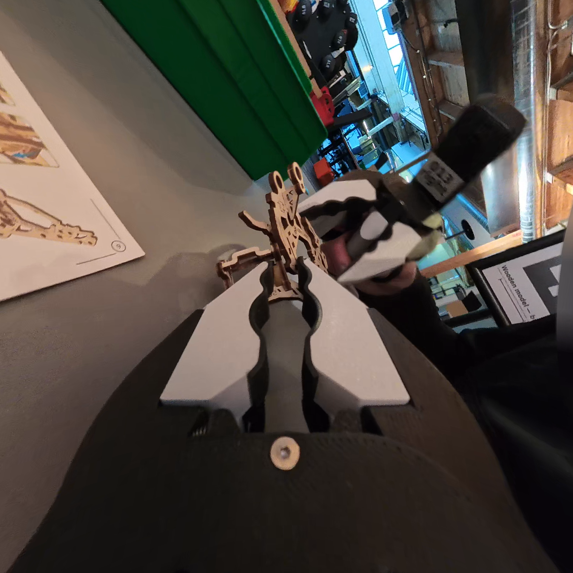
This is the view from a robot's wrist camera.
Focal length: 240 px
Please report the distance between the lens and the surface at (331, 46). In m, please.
Approximately 1.287 meters.
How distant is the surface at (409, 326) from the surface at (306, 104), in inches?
Approximately 12.0 inches.
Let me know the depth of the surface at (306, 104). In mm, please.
Approximately 233 millimeters.
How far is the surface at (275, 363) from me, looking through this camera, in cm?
Approximately 19.5 centimeters.
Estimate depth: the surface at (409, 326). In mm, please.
Approximately 347 millimeters.
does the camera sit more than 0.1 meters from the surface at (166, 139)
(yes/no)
Yes.
